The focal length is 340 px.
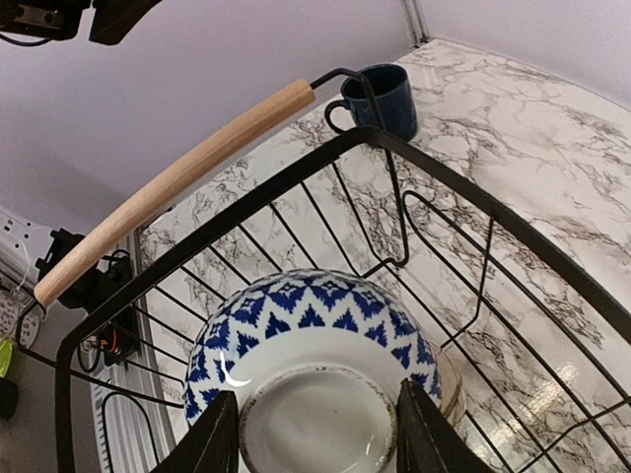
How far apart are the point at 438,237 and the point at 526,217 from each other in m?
0.10

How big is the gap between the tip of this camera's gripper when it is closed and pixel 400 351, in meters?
0.03

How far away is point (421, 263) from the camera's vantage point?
12.50 inches

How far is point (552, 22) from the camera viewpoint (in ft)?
1.14

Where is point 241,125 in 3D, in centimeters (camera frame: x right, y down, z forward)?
(-4.1, -6.7, 20.1)

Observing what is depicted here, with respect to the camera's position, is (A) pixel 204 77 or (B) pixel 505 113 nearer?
(B) pixel 505 113

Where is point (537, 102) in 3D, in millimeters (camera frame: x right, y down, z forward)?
(322, -184, 376)

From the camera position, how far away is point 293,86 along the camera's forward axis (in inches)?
8.02

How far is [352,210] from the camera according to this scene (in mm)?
392

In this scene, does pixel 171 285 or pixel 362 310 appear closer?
pixel 362 310

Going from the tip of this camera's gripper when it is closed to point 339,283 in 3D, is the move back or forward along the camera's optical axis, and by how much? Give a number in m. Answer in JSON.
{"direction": "forward", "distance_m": 0.023}

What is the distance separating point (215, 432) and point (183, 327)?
348mm

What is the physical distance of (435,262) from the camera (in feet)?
1.02

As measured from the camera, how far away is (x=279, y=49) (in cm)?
56.3

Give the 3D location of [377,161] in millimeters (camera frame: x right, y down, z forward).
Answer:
(91, -96, 431)

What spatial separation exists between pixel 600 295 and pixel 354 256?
0.865 ft

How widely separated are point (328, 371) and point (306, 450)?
2.7 cm

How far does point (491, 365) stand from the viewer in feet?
0.77

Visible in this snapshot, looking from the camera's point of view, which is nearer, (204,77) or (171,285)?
(171,285)

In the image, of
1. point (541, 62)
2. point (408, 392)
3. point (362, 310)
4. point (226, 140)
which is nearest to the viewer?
point (408, 392)

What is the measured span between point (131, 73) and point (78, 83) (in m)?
0.10

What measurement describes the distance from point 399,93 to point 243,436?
38.5 centimetres

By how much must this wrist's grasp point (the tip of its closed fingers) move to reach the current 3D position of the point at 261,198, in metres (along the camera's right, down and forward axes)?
(-0.032, -0.076, 0.134)

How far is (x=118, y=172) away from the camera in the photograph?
1.827 feet

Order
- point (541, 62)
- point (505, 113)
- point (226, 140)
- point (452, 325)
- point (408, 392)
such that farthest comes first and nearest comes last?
point (541, 62) → point (505, 113) → point (452, 325) → point (226, 140) → point (408, 392)

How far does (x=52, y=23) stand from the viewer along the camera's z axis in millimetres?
125

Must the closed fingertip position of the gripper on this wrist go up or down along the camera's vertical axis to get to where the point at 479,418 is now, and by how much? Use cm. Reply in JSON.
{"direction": "down", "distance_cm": 9.0}
